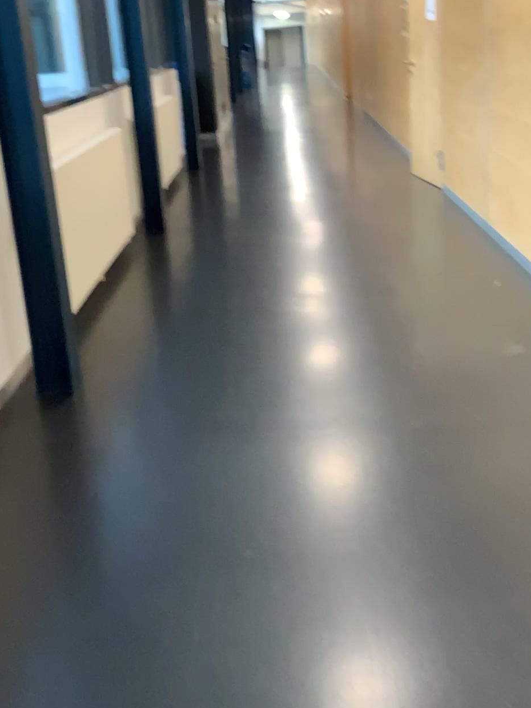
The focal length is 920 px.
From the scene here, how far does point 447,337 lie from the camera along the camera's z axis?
13.6 ft

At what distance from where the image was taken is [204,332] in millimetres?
4477

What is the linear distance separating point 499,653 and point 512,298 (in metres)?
2.67

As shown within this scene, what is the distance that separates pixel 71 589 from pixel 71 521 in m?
0.37

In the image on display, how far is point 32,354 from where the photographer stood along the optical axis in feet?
12.6

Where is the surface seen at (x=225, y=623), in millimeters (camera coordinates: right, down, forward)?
(-100, 669, 2355)

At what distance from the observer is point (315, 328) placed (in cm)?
436

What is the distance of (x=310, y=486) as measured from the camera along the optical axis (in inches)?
117

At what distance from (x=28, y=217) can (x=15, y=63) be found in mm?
610

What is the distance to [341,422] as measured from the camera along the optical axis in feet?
11.2

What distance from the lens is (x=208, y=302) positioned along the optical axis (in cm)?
486

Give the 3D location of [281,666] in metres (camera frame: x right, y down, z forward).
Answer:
(0.04, 0.71, 2.18)

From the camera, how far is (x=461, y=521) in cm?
271

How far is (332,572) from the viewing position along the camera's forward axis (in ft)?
8.30

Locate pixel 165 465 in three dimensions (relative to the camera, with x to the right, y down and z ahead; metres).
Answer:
(-0.34, 0.38, 3.20)
